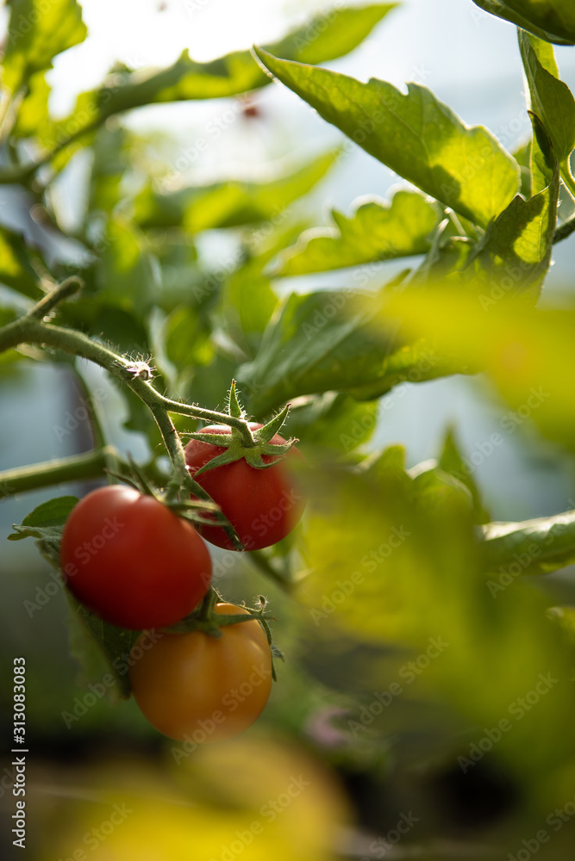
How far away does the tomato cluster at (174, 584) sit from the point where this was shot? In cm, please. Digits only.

20.4

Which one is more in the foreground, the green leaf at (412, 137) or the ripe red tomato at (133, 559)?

ripe red tomato

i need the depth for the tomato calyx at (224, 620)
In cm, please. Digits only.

22.9

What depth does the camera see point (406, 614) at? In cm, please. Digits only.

13.1

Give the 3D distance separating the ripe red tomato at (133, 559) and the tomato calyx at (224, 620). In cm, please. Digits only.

3.6

